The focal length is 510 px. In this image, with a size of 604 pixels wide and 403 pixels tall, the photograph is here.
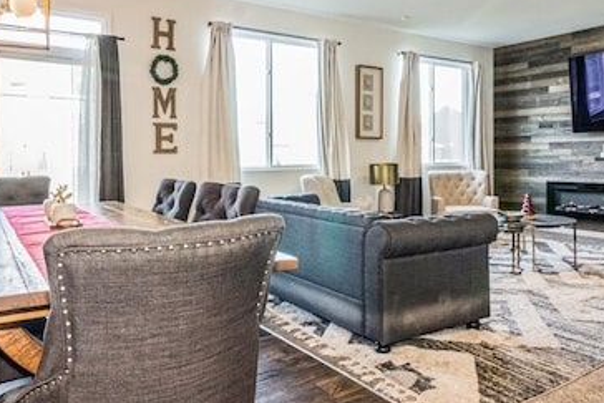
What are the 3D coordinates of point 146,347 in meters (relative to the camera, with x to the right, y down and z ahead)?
(-0.30, 0.28, 1.02)

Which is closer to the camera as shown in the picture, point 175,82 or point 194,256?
point 194,256

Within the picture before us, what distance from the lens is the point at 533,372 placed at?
2.69 metres

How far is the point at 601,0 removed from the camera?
581cm

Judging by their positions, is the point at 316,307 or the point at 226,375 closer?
the point at 226,375

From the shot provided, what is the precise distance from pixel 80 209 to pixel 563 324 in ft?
10.8

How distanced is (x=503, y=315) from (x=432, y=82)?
497 centimetres

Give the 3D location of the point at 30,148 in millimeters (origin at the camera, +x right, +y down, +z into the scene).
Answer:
(-2494, -493, 4659)

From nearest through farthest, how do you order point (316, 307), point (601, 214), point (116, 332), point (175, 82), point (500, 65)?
point (116, 332), point (316, 307), point (175, 82), point (601, 214), point (500, 65)

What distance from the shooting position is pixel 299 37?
620cm

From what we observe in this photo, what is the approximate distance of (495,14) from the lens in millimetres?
6315

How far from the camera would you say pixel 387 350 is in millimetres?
2921

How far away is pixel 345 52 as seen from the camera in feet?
21.7

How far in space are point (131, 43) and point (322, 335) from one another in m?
3.47

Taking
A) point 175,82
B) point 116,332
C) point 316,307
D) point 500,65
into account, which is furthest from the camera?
point 500,65

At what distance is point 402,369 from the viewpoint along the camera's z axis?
2716 millimetres

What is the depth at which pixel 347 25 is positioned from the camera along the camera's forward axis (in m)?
6.59

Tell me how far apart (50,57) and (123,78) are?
0.66 metres

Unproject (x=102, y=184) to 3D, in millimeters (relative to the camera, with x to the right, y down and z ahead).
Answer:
(-1858, -160, 4731)

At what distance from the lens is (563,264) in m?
5.12

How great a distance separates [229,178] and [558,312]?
3365 mm

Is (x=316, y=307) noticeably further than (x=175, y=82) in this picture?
No

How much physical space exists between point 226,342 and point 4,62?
4.45 m
